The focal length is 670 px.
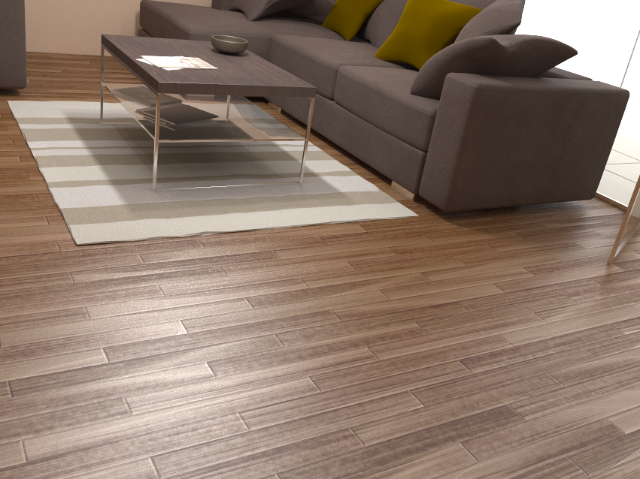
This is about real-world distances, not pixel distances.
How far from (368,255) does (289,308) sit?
66 cm

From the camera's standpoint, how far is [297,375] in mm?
2173

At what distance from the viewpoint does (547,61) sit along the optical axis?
369 centimetres

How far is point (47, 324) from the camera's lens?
2212 millimetres

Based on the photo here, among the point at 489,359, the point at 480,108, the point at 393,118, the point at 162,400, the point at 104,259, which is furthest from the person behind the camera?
the point at 393,118

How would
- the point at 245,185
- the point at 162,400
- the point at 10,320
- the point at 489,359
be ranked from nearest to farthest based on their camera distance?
1. the point at 162,400
2. the point at 10,320
3. the point at 489,359
4. the point at 245,185

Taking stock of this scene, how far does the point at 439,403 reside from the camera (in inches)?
84.7

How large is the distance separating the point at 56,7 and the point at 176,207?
3.39m

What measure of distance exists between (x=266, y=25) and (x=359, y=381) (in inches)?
149

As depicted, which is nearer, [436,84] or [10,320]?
[10,320]

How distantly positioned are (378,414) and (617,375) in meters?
1.02

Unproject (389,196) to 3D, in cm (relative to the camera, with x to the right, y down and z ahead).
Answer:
(40, -25, 383)

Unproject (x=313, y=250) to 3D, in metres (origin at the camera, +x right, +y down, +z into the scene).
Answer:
(-0.03, 0.05, 3.04)

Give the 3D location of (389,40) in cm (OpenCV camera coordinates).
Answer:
(48, -140, 466)

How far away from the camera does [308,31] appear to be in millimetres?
5386

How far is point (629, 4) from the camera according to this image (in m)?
4.14

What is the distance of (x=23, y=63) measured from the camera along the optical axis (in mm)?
4369

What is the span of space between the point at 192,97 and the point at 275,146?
2.00ft

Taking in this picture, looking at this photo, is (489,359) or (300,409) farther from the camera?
(489,359)

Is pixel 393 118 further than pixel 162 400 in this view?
Yes

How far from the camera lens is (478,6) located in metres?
4.57

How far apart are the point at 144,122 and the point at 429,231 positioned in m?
1.59

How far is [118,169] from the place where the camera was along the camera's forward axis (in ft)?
11.6
